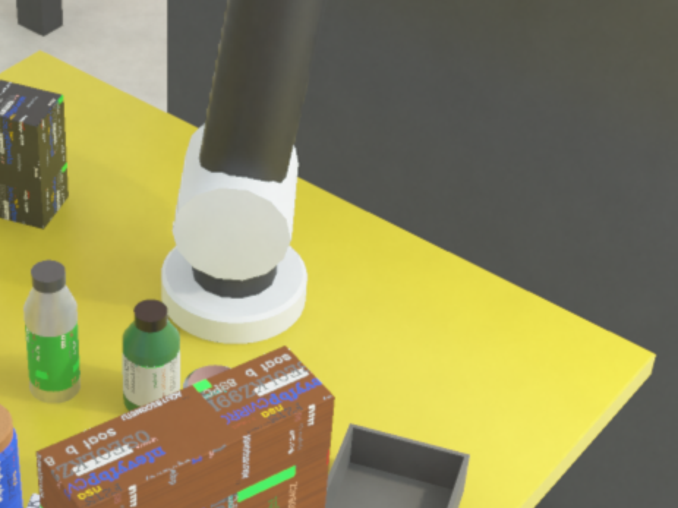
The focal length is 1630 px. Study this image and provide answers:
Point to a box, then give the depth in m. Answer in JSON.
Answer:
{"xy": [21, 152], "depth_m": 1.624}

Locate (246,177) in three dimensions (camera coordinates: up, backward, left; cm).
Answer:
(6.9, -147.1, 8.3)

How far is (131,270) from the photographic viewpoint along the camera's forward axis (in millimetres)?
1640

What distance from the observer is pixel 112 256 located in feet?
5.425

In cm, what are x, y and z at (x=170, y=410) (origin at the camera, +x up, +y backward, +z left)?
(-10.3, -106.8, 11.0)

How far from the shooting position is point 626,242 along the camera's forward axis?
187.3 centimetres

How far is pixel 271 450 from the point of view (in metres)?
1.081

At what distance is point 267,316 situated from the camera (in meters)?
1.552

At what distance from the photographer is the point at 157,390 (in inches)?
57.46

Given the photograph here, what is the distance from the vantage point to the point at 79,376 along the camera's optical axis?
1.497 meters

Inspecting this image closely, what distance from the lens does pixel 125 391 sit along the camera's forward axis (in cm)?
147.8

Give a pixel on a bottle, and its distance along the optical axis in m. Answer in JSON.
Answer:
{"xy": [51, 335], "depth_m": 1.435}
